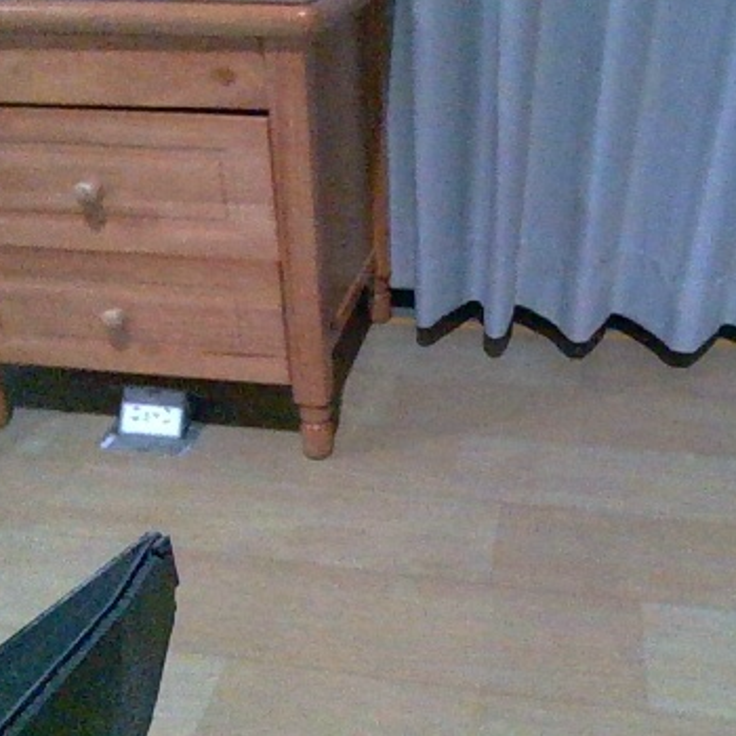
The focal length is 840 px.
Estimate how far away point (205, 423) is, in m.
1.063
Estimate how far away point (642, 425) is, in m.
1.072
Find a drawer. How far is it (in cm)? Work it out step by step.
Location: (97, 179)
Opposite edges: (86, 249), (92, 111)
Size in pixels = √((92 - 86)² + (249 - 111)²) = 138 px
Actual size ≈ 14.1 cm
Depth = focal length × actual size / size in pixels = 840 × 14.1 / 138 = 85.8 cm
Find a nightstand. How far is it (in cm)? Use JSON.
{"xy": [139, 167], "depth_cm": 81.3}
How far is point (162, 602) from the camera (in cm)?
9.8
